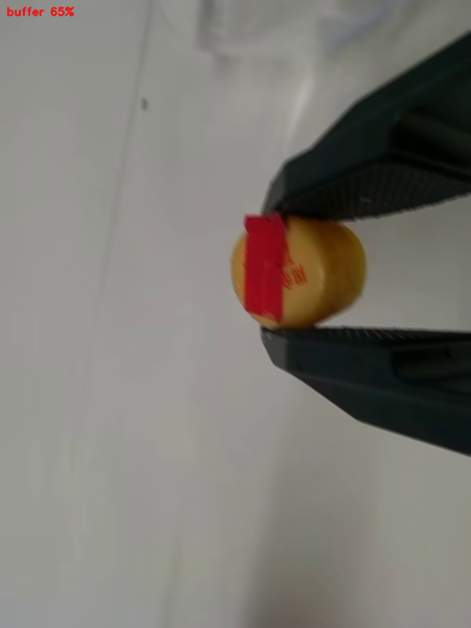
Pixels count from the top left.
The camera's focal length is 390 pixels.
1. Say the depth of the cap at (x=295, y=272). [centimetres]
8.3
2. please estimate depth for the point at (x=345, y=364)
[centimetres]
6.5
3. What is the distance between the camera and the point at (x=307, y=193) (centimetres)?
7.3
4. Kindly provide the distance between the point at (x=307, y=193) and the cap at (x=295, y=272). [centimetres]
1.7
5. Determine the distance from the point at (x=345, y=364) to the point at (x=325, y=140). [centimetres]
3.9
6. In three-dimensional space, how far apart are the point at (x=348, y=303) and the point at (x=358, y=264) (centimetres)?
0.9
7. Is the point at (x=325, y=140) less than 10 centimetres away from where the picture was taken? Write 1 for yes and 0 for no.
1
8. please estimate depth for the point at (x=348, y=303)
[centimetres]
8.8
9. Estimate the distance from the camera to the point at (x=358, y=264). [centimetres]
8.5
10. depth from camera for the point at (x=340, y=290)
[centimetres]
8.3
